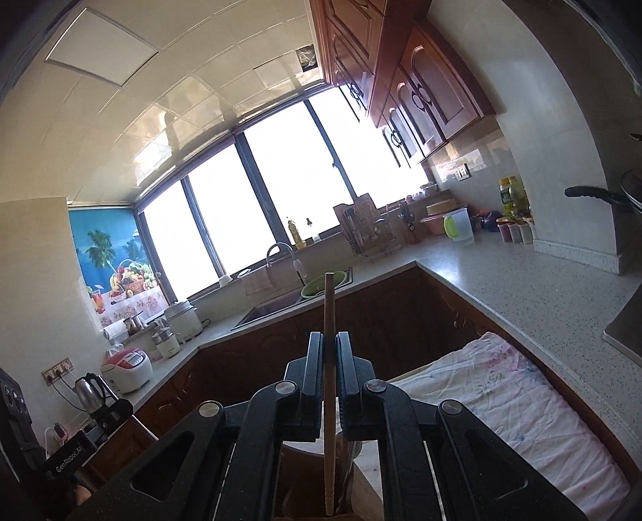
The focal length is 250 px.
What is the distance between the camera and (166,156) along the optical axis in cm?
166.0

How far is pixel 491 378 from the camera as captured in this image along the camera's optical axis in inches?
13.99

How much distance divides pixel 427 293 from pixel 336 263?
2.423 ft

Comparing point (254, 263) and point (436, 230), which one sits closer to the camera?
point (436, 230)

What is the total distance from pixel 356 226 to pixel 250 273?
88.0cm

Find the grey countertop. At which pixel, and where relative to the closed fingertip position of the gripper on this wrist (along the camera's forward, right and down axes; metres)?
(522,289), offset (0.339, 0.481, -0.002)

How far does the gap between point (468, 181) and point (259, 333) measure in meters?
1.524

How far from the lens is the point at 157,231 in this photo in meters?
2.046

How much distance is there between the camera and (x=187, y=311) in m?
1.708

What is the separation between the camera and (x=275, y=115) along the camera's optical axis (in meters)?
1.766

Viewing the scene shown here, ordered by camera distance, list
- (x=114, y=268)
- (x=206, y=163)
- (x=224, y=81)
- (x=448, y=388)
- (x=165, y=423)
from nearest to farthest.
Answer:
(x=448, y=388)
(x=165, y=423)
(x=224, y=81)
(x=114, y=268)
(x=206, y=163)

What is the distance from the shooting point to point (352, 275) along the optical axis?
4.717 feet

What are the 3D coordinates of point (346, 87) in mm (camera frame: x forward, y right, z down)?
(1352, 139, -1298)

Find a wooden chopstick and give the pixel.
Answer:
(329, 313)

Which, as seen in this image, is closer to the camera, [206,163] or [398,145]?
[398,145]

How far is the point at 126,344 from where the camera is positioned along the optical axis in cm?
130.4

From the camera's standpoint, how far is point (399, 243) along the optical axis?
156.2 cm

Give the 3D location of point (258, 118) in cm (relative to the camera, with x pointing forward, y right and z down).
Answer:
(174.2, -57.6, -133.3)

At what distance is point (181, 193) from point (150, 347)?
1402mm
